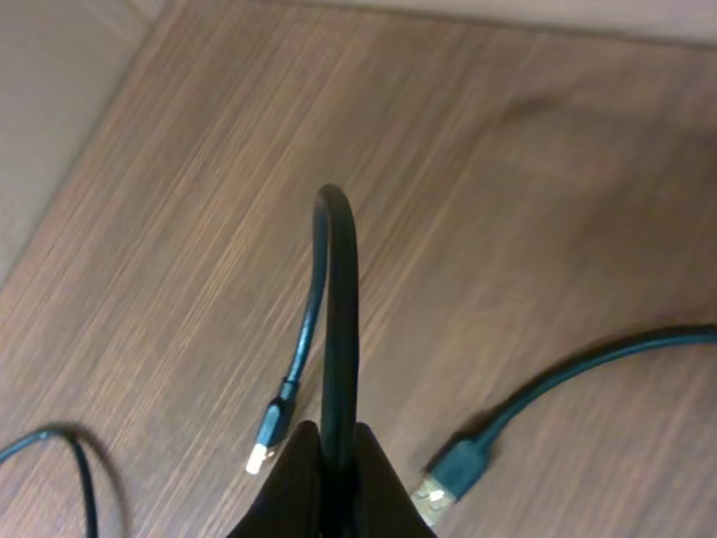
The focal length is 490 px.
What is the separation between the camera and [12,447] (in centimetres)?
28.0

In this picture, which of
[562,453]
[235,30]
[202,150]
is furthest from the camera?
[235,30]

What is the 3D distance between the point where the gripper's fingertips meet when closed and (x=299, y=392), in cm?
11.8

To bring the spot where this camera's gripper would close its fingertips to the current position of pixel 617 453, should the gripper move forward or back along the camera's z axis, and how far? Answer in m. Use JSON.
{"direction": "forward", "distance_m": 0.060}

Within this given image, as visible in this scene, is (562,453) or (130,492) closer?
(562,453)

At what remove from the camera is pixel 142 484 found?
0.755 feet

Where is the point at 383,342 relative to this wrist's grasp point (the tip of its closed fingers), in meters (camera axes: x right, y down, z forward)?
(0.015, -0.004, 0.104)

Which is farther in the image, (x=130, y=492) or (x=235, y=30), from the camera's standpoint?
(x=235, y=30)

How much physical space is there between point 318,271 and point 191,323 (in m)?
0.078

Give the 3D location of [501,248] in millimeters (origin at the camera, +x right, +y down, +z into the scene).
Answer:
(55, -8, 190)

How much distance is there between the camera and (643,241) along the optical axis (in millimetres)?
170

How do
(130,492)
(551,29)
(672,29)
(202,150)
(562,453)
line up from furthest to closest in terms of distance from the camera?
(202,150), (130,492), (551,29), (672,29), (562,453)

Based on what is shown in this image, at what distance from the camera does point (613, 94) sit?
189 millimetres

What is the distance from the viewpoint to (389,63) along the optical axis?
0.793ft

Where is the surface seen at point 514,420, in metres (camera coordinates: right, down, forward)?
(0.054, 0.052, 0.170)

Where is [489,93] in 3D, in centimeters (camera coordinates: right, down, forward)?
(5.6, -7.6, 21.2)

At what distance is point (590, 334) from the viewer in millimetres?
168

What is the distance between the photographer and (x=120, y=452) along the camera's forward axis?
0.242m

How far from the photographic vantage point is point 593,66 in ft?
0.642

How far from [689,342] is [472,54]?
147mm

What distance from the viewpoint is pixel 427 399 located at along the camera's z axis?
184mm

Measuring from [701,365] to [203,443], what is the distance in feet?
0.647

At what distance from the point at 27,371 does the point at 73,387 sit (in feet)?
0.164

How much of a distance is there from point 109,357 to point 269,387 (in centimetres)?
11.2

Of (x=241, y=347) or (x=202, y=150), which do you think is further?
(x=202, y=150)

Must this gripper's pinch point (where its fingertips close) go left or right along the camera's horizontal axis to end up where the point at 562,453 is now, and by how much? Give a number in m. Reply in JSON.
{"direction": "right", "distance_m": 0.071}

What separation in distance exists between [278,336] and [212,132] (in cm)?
13.8
